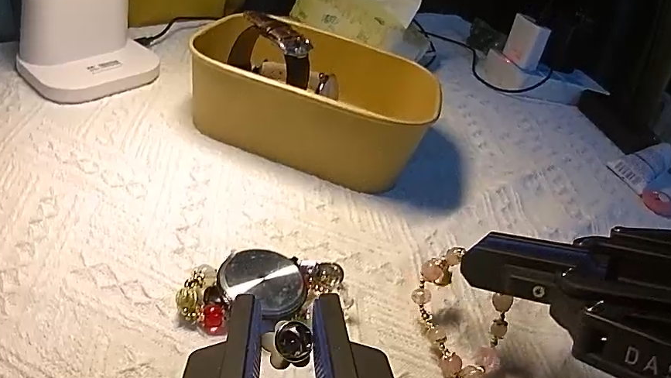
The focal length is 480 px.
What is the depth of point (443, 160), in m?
0.344
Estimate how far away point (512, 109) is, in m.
0.463
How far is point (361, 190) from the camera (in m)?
0.293
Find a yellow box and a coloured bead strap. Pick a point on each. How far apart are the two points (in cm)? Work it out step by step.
Yellow box: pixel (313, 139), depth: about 27.9 cm
Coloured bead strap: pixel (213, 314), depth: about 18.9 cm
Difference across the image: about 9.2 cm
Depth difference = 27.9 - 18.9 = 9.0 cm
Distance = sqrt(difference across the image^2 + depth difference^2) = sqrt(9.2^2 + 9.0^2) = 12.9 cm
